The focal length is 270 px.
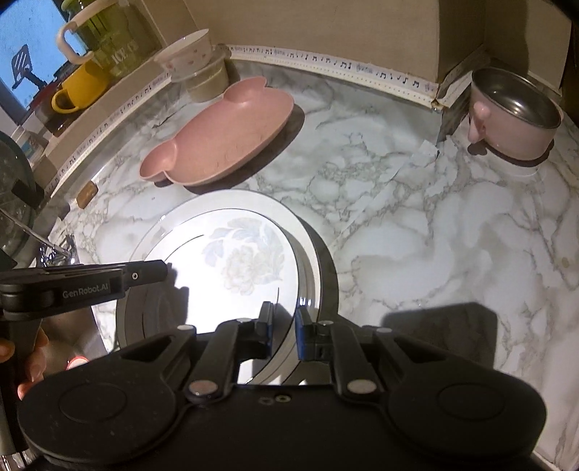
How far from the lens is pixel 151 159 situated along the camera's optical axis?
1.151ft

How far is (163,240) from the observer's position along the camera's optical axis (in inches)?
8.46

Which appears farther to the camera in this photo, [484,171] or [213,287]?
[484,171]

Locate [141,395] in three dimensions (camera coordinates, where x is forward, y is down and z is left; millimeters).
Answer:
(49, 34, 33)

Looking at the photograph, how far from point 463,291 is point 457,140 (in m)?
0.19

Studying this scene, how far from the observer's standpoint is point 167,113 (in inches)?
18.58

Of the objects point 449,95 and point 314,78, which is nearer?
point 449,95

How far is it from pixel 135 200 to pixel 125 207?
21mm

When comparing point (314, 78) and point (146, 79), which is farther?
point (146, 79)

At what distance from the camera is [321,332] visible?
102 mm

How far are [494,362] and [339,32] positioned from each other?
1.205ft

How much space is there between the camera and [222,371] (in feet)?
0.21

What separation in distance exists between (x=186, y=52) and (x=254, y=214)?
35.5cm

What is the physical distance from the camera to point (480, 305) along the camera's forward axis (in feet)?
0.58

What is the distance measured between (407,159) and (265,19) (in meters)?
0.29

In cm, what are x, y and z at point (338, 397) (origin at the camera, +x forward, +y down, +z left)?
(5.5, 3.5, -1.3)

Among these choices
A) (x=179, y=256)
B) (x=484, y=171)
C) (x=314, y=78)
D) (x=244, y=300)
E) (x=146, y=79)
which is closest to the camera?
(x=244, y=300)

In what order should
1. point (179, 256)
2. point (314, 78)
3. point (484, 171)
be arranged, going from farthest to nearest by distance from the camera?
point (314, 78) > point (484, 171) > point (179, 256)

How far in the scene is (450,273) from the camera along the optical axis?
7.79 inches

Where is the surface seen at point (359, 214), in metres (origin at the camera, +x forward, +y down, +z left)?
(0.248, -0.030, -0.071)

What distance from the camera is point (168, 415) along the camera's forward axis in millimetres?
44

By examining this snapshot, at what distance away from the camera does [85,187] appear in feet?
1.37

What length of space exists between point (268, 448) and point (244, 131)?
1.240 ft
